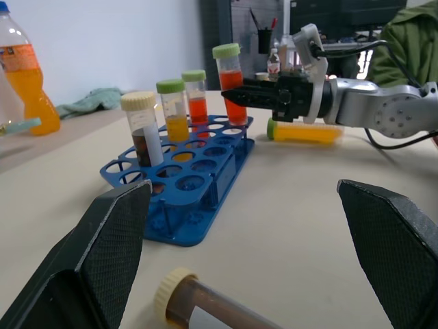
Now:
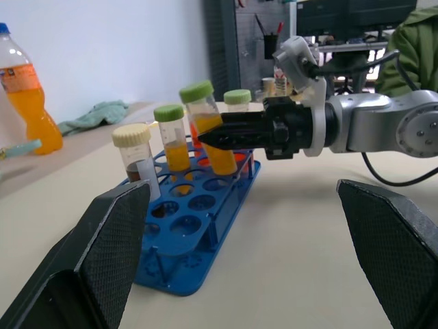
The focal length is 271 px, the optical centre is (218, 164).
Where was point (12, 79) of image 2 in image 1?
[11, 58]
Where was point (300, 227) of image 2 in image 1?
[294, 192]
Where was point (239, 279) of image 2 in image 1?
[238, 233]
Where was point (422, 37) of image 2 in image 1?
[409, 35]
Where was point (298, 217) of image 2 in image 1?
[292, 184]
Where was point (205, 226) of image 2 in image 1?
[208, 183]
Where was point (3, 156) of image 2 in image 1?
[3, 132]
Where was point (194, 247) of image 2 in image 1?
[198, 199]
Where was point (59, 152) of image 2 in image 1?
[56, 134]
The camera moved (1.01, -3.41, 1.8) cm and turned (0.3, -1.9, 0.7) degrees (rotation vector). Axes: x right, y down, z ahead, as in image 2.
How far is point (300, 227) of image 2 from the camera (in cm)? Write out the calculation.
In image 1: (294, 192)
Lens distortion: small
Without the rotation = (294, 192) rotated by (-0.3, 1.9, -0.7) degrees = (304, 193)
Parallax in y = 193 − 227 = -34 px
Pixels from centre = 193 − 164 = 29 px
Depth = (focal length × move down − pixels from centre × move ahead) ÷ parallax = (271 × (-3.41) − 29 × 1.8) ÷ (-34) = (-924.11 − 52.2) ÷ (-34) = -976.31 ÷ (-34) = 28.7 cm
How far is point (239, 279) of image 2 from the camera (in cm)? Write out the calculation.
In image 1: (238, 233)
Lens distortion: small
Without the rotation = (238, 233) rotated by (-0.3, 1.9, -0.7) degrees = (248, 234)
Parallax in y = 234 − 279 = -45 px
Pixels from centre = 234 − 164 = 70 px
Depth = (focal length × move down − pixels from centre × move ahead) ÷ parallax = (271 × (-3.41) − 70 × 1.8) ÷ (-45) = (-924.11 − 126) ÷ (-45) = -1050.11 ÷ (-45) = 23.3 cm
